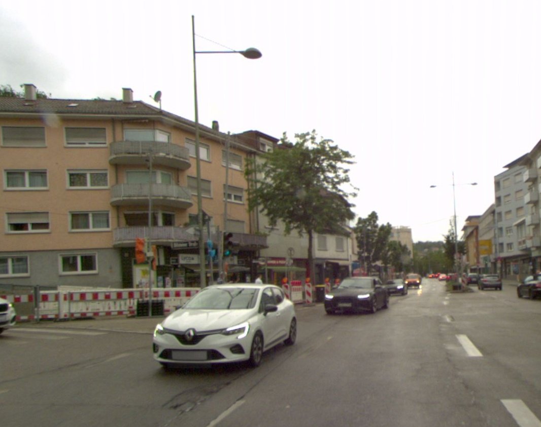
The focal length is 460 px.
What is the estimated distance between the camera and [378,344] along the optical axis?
396 inches

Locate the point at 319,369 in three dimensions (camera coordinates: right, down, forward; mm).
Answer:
(937, 2777, 7963)

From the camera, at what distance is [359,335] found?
12.0 metres

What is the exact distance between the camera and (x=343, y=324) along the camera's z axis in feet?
48.3

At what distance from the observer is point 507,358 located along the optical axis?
753cm

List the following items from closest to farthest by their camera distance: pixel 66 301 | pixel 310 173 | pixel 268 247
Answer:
pixel 66 301
pixel 310 173
pixel 268 247

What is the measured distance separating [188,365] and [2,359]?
5.63 meters

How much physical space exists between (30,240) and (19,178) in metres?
4.15

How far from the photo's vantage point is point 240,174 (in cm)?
4027

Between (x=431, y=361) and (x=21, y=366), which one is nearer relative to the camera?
(x=431, y=361)

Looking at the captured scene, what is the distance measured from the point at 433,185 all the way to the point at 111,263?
29.1 m

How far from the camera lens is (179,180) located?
114 feet

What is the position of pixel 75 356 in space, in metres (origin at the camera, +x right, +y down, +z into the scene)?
(-4.07, 3.19, 10.90)

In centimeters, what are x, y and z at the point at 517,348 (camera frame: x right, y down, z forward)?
(505, 270, 830)

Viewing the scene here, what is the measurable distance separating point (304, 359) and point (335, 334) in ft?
12.2

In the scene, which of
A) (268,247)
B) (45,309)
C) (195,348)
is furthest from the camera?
(268,247)

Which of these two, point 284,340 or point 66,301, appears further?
point 66,301

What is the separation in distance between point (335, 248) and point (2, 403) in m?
45.9

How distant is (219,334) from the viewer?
760 cm

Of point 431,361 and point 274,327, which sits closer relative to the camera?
point 431,361

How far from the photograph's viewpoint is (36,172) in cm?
3442

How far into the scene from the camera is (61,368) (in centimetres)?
954

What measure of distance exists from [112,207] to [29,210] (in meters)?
4.89
